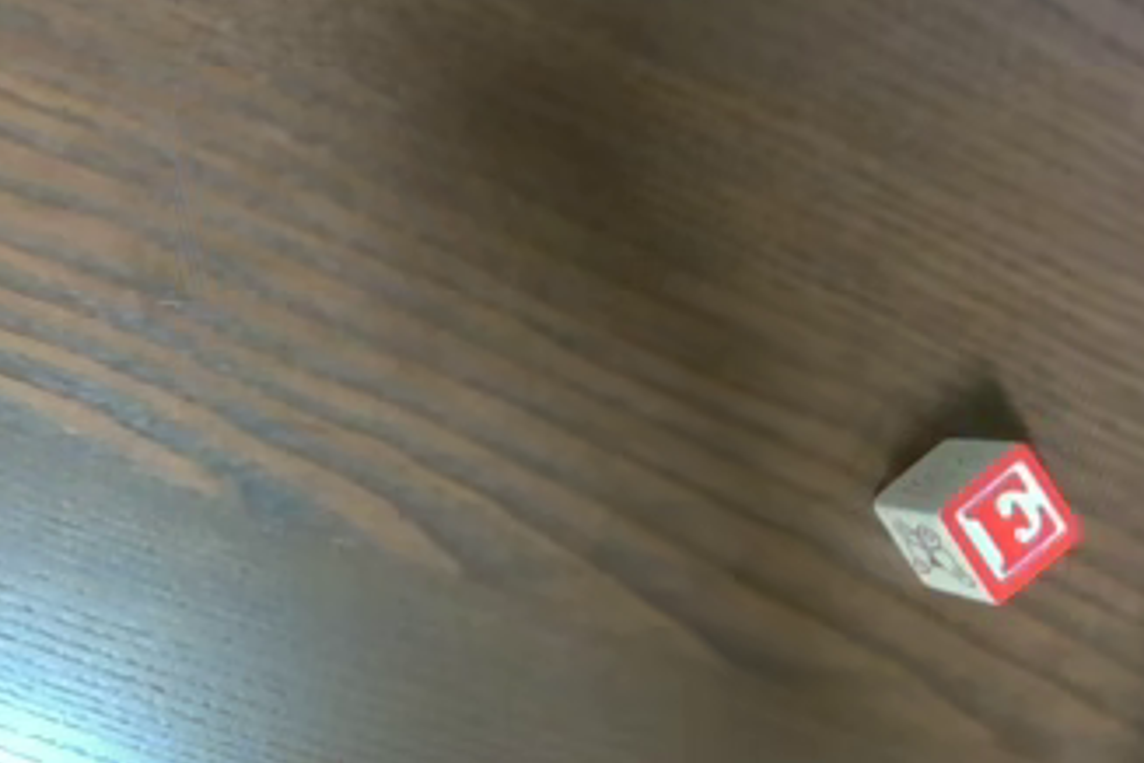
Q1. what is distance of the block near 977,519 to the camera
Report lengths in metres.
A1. 0.279 m

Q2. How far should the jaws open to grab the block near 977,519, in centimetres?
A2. 4.1 cm

